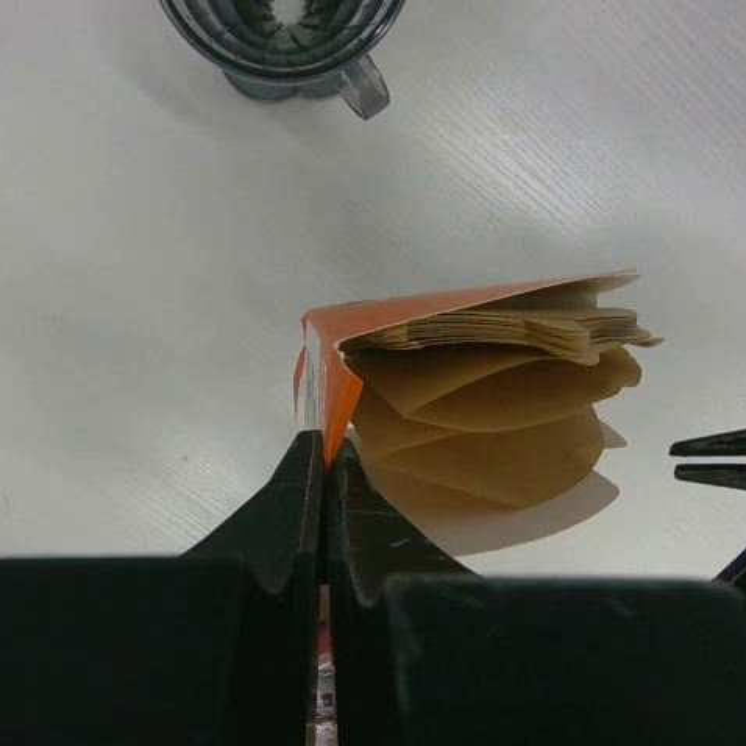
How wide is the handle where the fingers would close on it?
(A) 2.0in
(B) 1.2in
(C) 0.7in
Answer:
C
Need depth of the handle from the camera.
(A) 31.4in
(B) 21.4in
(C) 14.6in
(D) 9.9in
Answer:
D
